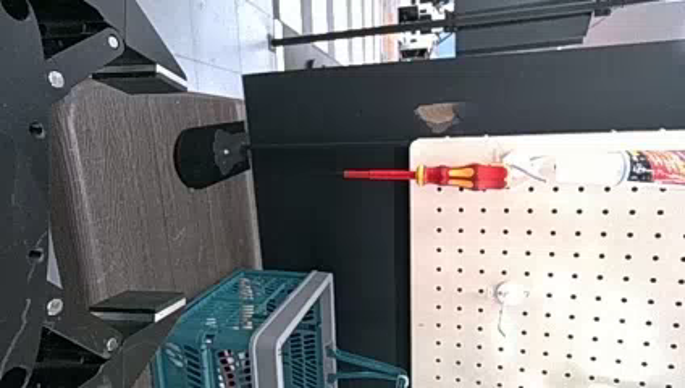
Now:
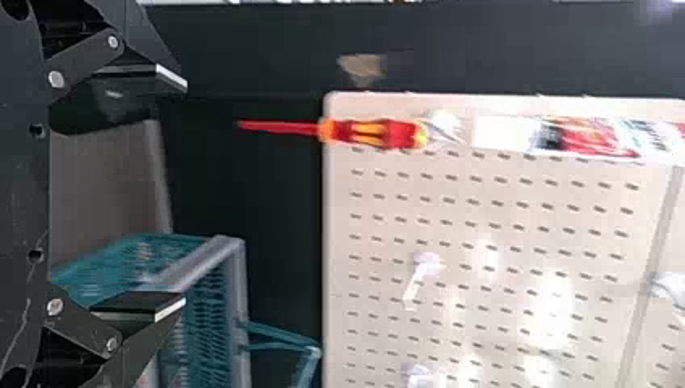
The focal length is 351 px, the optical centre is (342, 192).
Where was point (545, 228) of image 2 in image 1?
[629, 256]
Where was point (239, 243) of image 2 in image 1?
[330, 277]
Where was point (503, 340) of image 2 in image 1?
[590, 369]
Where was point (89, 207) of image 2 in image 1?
[207, 248]
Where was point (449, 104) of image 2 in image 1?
[530, 144]
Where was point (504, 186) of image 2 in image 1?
[586, 218]
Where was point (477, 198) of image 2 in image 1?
[558, 229]
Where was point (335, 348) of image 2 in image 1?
[422, 377]
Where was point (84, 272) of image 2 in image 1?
[207, 306]
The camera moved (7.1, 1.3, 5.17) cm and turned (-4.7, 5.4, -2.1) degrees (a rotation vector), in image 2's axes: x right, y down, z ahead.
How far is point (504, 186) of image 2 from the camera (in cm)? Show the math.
Same point in image 1: (586, 218)
Lens distortion: small
With the camera's turn undone = (586, 218) rotated by (4.7, -5.4, 2.1) degrees = (539, 196)
Parallax in x = 539 − 504 = 35 px
Pixels from centre = 539 − 342 = 197 px
Depth = (focal length × move right − pixels from centre × move ahead) / parallax = (351 × 7.1 − 197 × 5.17) / 35 = (2492.1 − 1018.49) / 35 = 1473.61 / 35 = 42.1 cm
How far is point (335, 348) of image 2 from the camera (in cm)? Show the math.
Same point in image 1: (422, 377)
Lens distortion: small
With the camera's turn undone = (422, 377) rotated by (4.7, -5.4, 2.1) degrees = (380, 341)
Parallax in x = 380 − 335 = 45 px
Pixels from centre = 380 − 342 = 38 px
Depth = (focal length × move right − pixels from centre × move ahead) / parallax = (351 × 7.1 − 38 × 5.17) / 45 = (2492.1 − 196.46) / 45 = 2295.64 / 45 = 51.0 cm
